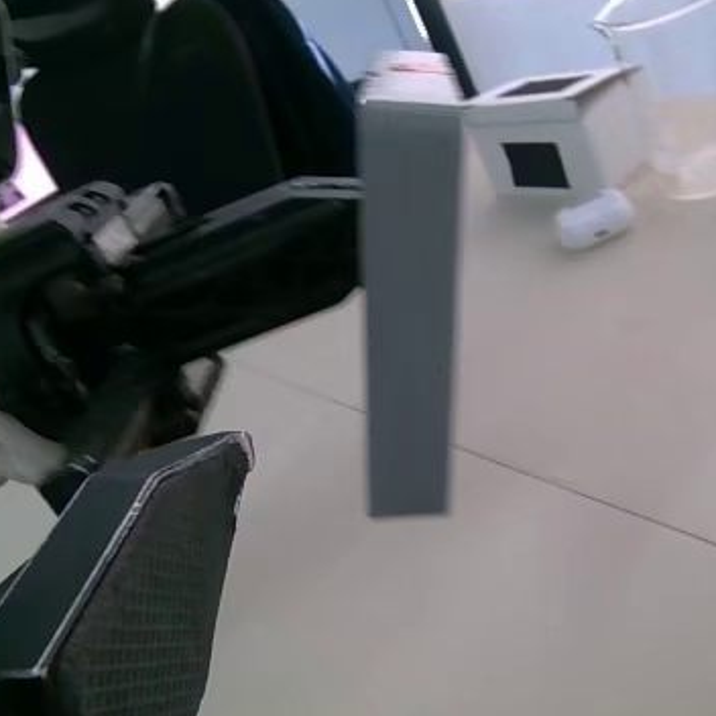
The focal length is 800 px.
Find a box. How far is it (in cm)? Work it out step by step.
Pixel: (552, 133)
Opposite edges: (553, 76), (565, 195)
Apparent span = sqrt((565 - 553)^2 + (195 - 76)^2) = 120 px
True span: about 9.1 cm
Distance from the camera = focal length * true span / apparent span = 800 * 9.1 / 120 = 60.7 cm
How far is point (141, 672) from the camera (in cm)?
7.0
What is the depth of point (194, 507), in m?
0.084
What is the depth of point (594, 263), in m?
0.525
